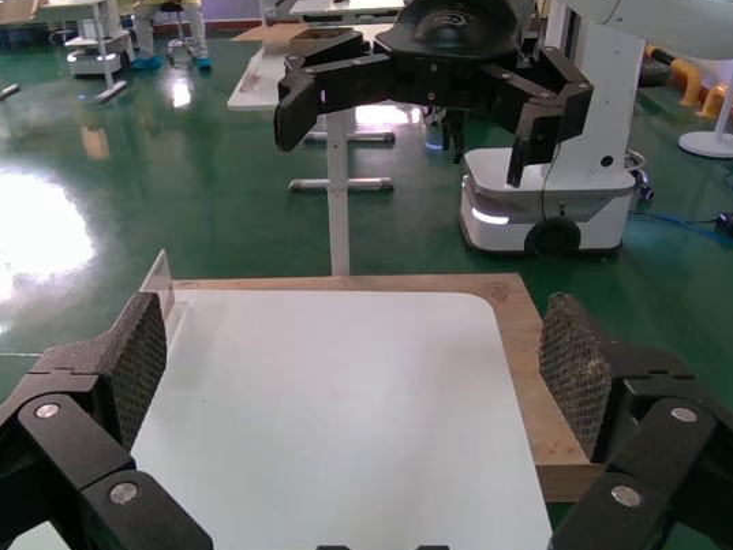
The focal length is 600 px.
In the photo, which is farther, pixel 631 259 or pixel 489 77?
pixel 631 259

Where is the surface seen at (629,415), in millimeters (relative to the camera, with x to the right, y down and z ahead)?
(51, 27, 119)

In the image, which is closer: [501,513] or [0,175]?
[501,513]

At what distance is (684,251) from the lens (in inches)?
96.77

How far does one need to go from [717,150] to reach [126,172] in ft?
10.490

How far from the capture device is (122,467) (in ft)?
0.290

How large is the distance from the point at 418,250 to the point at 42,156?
2.367 metres

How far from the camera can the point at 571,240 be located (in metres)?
2.299

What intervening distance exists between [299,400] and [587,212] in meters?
1.795

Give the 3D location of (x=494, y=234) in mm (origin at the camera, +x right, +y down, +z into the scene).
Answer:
(478, -154, 2295)

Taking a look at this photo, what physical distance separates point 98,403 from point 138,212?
2.985 metres

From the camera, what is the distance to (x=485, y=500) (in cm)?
65.0

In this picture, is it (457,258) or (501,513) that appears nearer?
(501,513)

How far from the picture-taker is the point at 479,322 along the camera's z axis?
0.912m

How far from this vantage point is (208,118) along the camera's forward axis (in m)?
4.037

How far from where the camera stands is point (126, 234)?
2703 millimetres

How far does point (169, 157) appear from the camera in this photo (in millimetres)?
3455

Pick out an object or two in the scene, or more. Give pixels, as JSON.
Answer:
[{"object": "wooden board", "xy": [535, 371]}]
